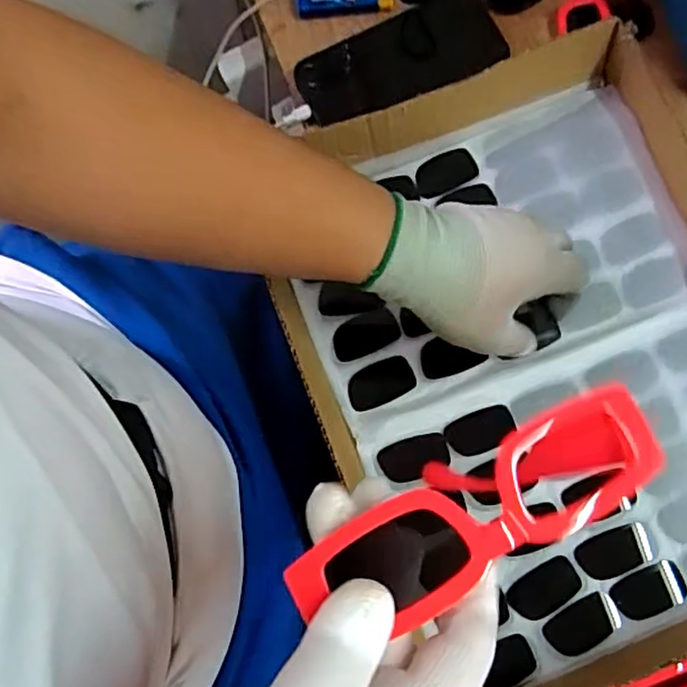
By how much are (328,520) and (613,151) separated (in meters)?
0.407

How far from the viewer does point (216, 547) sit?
35.7 centimetres

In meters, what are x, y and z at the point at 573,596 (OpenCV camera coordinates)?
(0.154, 0.170, 0.388)

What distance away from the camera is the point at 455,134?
512mm

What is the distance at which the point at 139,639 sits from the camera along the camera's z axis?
27.9cm

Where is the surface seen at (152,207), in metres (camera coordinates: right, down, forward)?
(-0.094, -0.065, 0.352)

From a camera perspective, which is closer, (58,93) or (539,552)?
(58,93)

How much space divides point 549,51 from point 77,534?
1.442ft

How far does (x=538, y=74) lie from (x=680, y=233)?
0.158 metres

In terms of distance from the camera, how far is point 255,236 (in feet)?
1.198

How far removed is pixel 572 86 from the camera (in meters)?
0.512

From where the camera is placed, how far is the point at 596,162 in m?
0.493

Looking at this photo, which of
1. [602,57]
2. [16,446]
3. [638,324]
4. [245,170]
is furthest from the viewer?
[602,57]

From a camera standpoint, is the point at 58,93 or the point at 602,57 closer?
the point at 58,93

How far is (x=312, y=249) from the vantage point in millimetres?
368

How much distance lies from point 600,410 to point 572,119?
0.346m

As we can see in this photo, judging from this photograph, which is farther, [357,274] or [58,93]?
[357,274]

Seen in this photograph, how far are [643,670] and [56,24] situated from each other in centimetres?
44.2

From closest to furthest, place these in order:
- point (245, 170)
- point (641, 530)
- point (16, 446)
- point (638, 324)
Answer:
point (16, 446), point (245, 170), point (641, 530), point (638, 324)

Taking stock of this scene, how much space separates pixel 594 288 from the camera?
0.469 meters

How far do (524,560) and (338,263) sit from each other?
230 mm

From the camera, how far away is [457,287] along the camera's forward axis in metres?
0.367

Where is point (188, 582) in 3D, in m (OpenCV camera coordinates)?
(-0.083, 0.130, 0.339)
